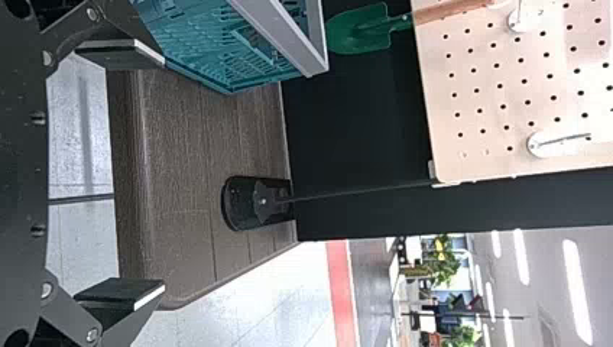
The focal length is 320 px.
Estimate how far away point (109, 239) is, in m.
0.766
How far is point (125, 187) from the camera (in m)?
0.310
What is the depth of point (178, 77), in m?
0.370
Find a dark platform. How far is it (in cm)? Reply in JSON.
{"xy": [188, 159], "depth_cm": 37.0}
